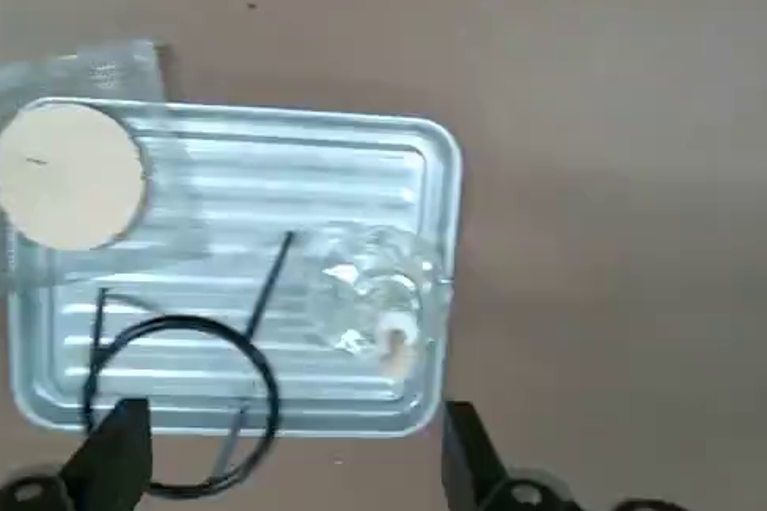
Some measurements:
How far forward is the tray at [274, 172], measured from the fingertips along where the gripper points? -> About 8.4 inches.
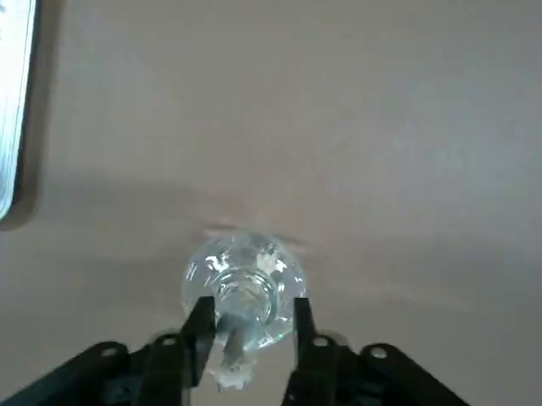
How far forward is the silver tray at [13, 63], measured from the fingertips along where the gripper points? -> About 3.3 inches.
